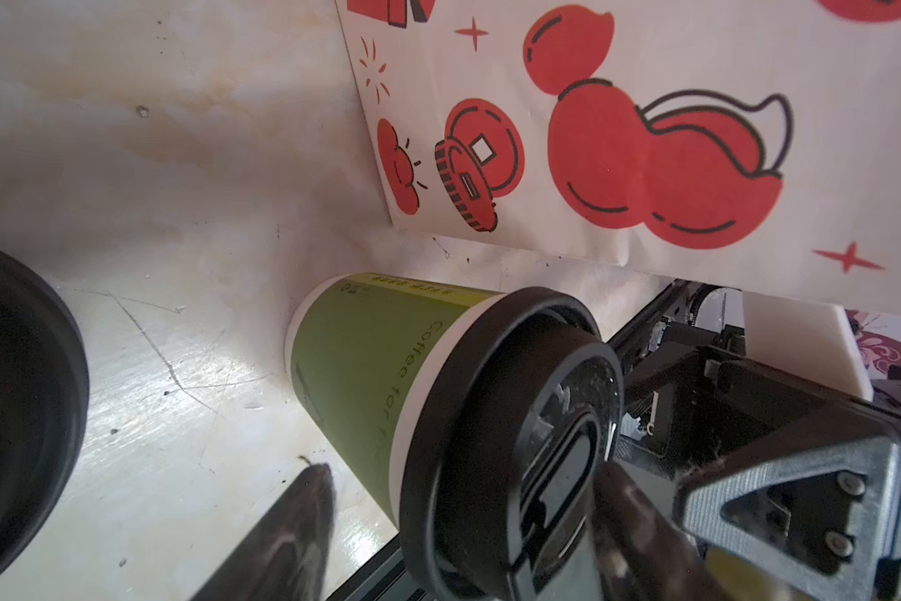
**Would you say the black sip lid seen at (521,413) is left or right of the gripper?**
right

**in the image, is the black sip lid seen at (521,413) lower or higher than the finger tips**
higher

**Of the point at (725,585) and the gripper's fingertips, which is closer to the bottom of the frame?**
the point at (725,585)

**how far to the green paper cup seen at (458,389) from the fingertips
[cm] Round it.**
2

